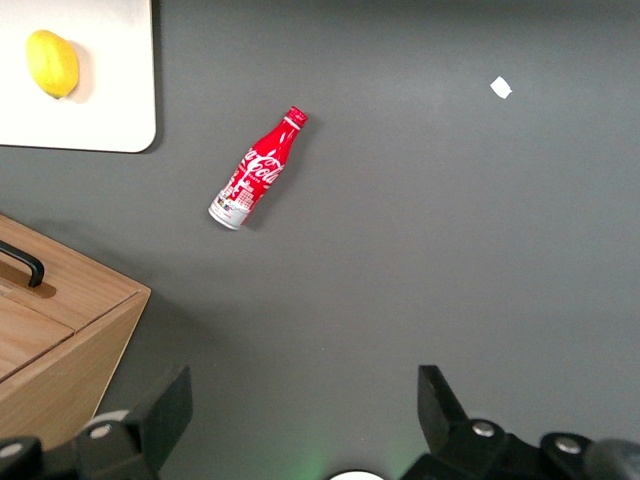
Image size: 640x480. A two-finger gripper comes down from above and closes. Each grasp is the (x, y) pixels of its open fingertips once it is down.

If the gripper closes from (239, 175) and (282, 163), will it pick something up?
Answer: No

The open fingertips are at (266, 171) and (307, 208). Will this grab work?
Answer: No

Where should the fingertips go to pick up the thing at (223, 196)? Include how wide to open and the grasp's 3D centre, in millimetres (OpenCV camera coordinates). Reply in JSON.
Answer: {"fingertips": [[241, 151], [282, 183]], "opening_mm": 71, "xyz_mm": [-88, -102, 541]}

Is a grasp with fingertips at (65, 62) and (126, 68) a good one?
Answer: No

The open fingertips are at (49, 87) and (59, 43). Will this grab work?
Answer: No

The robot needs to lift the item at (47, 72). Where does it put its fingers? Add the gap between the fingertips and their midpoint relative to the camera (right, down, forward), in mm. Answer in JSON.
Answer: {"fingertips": [[47, 97], [61, 31]], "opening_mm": 89, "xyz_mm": [-365, -237, 516]}

